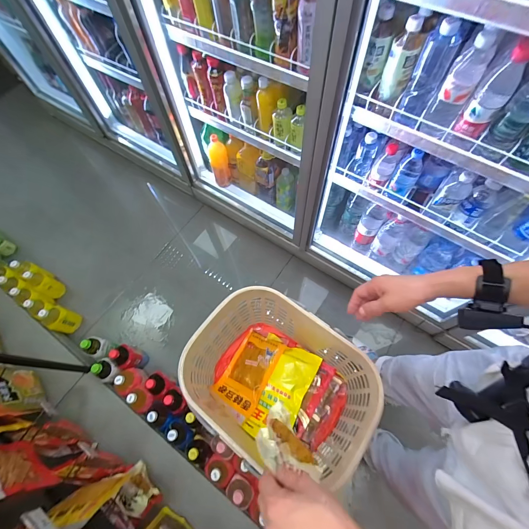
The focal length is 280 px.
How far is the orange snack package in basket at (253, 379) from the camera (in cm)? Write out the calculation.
Endpoints: (268, 336), (233, 410)
Actual size ≈ 22.2 cm
Apparent size = sqrt((268 - 233)^2 + (410 - 336)^2) = 82 px
Depth = focal length * actual size / apparent size = 280 * 22.2 / 82 = 75.8 cm
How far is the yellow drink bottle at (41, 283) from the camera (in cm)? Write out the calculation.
Endpoints: (25, 271), (65, 294)
Actual size ≈ 20.8 cm
Apparent size = sqrt((65 - 25)^2 + (294 - 271)^2) = 46 px
Depth = focal length * actual size / apparent size = 280 * 20.8 / 46 = 126.6 cm
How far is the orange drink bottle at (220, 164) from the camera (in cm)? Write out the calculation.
Endpoints: (213, 133), (223, 187)
Actual size ≈ 25.4 cm
Apparent size = sqrt((223 - 213)^2 + (187 - 133)^2) = 55 px
Depth = focal length * actual size / apparent size = 280 * 25.4 / 55 = 129.3 cm
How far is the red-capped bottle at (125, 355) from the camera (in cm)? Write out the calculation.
Endpoints: (108, 352), (146, 364)
Actual size ≈ 16.4 cm
Apparent size = sqrt((146 - 108)^2 + (364 - 352)^2) = 40 px
Depth = focal length * actual size / apparent size = 280 * 16.4 / 40 = 114.8 cm
